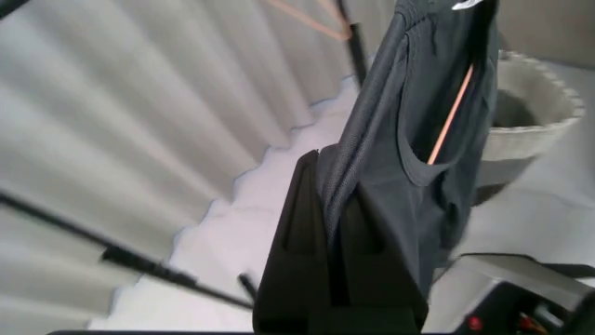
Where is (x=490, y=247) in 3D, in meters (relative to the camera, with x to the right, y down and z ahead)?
(0.651, 0.265, 1.005)

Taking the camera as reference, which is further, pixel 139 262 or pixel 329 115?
pixel 329 115

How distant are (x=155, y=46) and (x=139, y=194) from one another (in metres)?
0.605

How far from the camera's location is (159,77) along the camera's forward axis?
3.533ft

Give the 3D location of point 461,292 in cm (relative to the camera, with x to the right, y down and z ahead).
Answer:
(41.5, 31.2, 75.1)

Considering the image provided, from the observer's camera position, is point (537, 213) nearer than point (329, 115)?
Yes

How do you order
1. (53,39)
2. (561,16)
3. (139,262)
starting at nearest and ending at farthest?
(139,262)
(53,39)
(561,16)

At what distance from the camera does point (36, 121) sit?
921 millimetres

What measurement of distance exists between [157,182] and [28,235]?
456 mm

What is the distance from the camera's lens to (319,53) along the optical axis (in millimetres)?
1464

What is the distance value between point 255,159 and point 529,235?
113.9 centimetres

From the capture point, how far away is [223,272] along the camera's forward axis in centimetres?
131.5

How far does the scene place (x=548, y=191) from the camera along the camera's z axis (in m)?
1.038

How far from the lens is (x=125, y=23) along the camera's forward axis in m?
0.930

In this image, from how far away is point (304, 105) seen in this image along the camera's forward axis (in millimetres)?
1493

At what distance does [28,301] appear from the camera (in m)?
1.128

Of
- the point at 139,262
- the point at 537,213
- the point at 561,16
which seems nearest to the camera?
the point at 139,262

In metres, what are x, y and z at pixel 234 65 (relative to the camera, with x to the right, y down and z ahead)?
(-0.237, -0.399, 1.179)

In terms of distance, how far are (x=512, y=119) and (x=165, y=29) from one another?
1186 mm

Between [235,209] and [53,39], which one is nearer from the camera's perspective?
[53,39]

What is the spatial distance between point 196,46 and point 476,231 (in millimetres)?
1189

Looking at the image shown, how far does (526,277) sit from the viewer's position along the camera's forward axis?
2.265 ft

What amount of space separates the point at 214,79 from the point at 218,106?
11.1cm
